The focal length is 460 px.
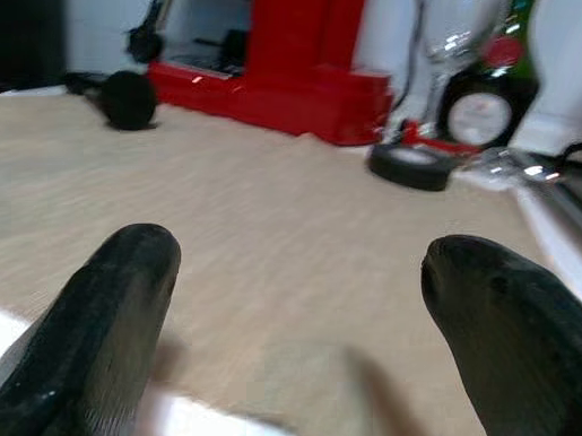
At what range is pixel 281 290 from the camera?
0.603 feet

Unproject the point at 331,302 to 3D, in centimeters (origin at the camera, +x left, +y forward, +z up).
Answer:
(-1.6, 18.4, -3.4)

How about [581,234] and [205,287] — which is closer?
[205,287]

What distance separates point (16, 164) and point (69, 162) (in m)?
0.03

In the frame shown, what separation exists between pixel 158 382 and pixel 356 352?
67 millimetres

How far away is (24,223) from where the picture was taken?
0.635ft

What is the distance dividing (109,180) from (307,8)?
0.852 feet

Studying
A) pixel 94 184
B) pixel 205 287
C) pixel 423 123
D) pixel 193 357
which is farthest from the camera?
pixel 423 123

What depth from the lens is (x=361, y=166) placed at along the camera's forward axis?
0.39m

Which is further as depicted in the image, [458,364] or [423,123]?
[423,123]

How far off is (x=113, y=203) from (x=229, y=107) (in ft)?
0.81

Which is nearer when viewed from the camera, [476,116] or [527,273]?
[527,273]

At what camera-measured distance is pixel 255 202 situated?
269 mm

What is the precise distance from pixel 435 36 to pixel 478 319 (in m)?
0.48

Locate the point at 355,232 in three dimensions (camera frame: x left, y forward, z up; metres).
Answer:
(-0.035, 0.255, -0.008)

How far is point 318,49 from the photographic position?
1.403 feet

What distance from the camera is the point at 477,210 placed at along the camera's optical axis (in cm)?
33.3

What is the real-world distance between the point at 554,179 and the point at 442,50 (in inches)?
6.99

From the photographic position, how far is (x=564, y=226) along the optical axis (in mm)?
330

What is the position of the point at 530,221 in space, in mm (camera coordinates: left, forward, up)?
(-167, 327, -3)

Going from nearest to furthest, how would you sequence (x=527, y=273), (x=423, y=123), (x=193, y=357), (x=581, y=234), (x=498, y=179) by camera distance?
(x=527, y=273)
(x=193, y=357)
(x=581, y=234)
(x=498, y=179)
(x=423, y=123)

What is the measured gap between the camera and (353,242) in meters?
0.24

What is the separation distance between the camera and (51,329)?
0.06m
